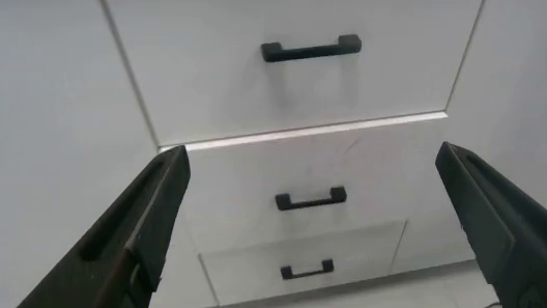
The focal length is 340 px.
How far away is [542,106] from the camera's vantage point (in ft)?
1.60

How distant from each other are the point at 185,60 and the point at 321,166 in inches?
8.93

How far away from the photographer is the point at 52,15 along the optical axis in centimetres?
31.3

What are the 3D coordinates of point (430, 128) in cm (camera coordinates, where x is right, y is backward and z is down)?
(22.0, -46.5, -3.6)

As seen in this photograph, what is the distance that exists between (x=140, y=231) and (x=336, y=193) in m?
0.43

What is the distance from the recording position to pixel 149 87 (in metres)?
0.37

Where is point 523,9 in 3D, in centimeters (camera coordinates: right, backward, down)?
(28.9, -38.0, -16.7)

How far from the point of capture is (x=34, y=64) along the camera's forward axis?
1.108 ft

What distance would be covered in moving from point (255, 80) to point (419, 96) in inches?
8.52

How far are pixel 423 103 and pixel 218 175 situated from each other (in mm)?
290

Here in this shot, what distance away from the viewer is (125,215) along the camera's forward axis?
0.09m

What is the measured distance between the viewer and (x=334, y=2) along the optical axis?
344 mm

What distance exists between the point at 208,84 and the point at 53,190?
24.9cm

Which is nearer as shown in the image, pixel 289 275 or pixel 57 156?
pixel 57 156

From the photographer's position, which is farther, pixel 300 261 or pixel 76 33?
pixel 300 261

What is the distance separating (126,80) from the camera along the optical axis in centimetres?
36.2

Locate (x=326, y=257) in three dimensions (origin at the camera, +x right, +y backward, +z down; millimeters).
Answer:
(104, -643, 202)

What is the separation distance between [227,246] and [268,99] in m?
0.28

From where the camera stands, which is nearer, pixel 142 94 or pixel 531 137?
pixel 142 94

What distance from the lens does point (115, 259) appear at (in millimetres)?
78

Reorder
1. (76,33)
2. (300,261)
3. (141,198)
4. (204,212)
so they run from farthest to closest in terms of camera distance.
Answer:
(300,261)
(204,212)
(76,33)
(141,198)

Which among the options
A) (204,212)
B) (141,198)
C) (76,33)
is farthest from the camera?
(204,212)

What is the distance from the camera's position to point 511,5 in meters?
0.38
